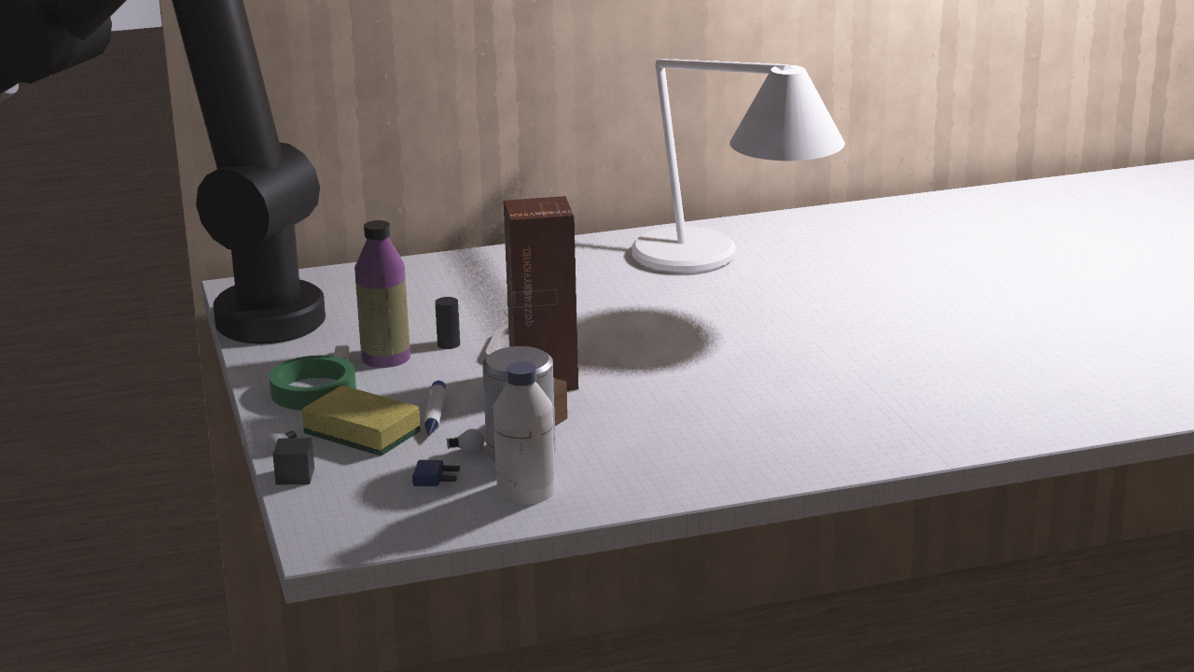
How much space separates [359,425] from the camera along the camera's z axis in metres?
2.063

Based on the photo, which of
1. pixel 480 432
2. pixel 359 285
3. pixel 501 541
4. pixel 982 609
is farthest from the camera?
pixel 982 609

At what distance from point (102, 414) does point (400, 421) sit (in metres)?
1.784

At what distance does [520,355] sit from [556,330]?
148mm

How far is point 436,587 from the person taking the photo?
2.846 metres

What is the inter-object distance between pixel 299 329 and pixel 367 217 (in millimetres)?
294

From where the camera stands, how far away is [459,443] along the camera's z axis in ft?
6.738

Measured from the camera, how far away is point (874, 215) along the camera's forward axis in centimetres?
270.7

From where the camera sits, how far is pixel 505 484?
1.956 metres

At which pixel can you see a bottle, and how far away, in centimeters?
(523, 439), 192.7 centimeters

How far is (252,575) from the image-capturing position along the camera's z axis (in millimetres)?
2751

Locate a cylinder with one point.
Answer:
[447, 322]

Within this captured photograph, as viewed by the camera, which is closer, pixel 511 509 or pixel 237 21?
pixel 511 509

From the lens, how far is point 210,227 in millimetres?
2307

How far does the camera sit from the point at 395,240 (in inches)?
102.96

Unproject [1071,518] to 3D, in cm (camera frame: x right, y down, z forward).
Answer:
(77.4, 29.8, 313.7)

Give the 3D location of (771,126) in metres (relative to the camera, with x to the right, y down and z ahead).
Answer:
(0.204, -0.244, 2.243)

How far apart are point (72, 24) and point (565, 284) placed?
2.217 ft

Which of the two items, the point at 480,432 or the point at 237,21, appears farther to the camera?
the point at 237,21
